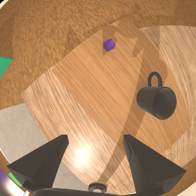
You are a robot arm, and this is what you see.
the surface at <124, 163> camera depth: 28.0 centimeters.
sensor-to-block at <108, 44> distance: 21.5 centimeters.
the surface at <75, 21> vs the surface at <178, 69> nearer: The surface at <178, 69>.
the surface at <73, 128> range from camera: 27.5 centimeters.
